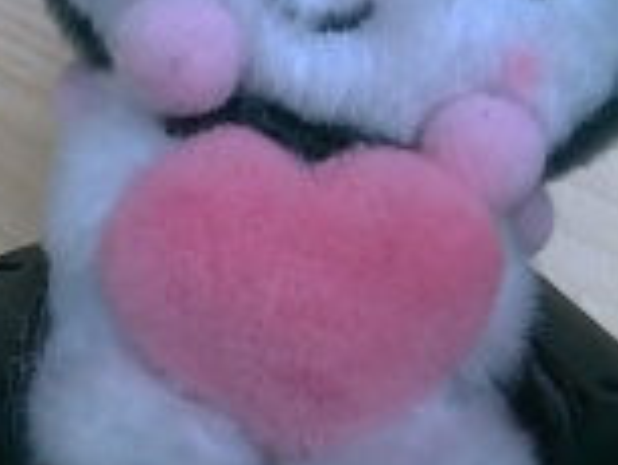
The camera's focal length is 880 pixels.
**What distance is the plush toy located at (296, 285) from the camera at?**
Roughly 5.7cm

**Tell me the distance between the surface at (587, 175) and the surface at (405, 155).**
Roughly 14.6cm

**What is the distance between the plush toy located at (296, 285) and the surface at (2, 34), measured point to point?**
Roughly 13.7cm

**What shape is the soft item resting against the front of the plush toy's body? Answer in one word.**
Heart

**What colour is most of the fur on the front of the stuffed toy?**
The fur on its front is mostly white.

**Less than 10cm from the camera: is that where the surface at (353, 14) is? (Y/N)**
Y

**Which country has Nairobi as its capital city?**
Kenya

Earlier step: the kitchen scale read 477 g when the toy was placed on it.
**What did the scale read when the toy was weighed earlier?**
477 g

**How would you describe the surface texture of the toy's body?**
Soft and fluffy

